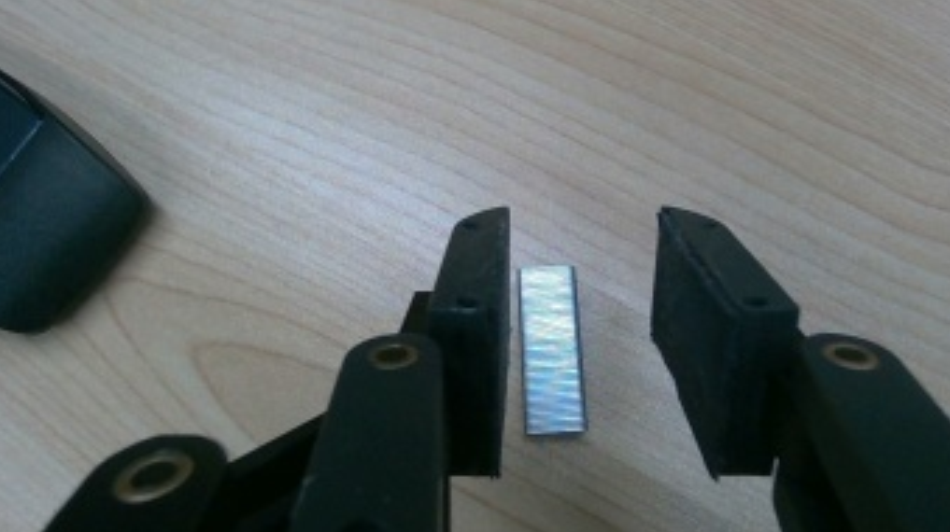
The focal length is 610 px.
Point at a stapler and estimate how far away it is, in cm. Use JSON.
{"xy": [15, 219], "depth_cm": 13.4}
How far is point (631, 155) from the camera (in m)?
0.154
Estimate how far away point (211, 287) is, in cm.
14.3
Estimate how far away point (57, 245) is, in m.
0.135
